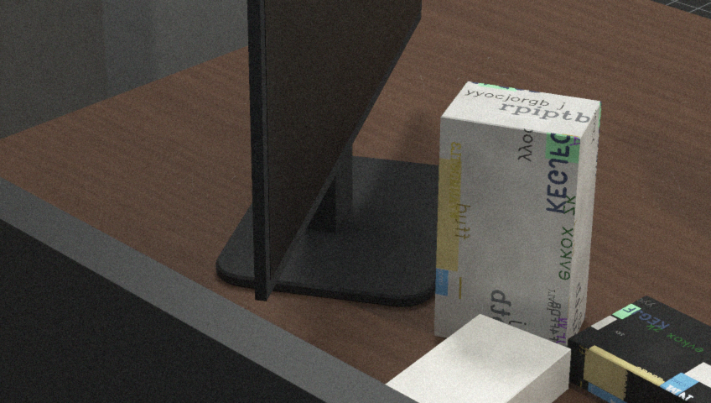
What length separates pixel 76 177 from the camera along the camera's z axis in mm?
1478

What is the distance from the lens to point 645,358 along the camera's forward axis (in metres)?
1.173

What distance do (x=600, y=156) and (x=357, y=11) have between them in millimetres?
311

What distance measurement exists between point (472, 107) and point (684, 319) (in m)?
0.210

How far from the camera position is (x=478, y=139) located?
3.859ft

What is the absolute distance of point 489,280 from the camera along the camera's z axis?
48.14 inches

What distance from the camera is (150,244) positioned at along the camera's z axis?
137.6cm

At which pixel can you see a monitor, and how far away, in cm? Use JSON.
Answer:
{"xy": [310, 149], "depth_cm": 121.5}

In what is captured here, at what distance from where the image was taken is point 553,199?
3.860 feet

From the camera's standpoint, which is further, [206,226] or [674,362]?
[206,226]

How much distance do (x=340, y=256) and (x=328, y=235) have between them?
0.113 feet

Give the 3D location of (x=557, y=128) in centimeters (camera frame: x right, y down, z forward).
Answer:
(13.4, -4.8, 116.1)

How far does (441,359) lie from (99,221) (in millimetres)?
366

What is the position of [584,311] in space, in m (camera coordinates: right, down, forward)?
(0.167, 0.080, 1.277)

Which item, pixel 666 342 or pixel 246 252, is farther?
pixel 246 252

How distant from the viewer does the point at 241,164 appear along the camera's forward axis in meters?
1.501

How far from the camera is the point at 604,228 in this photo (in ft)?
4.601
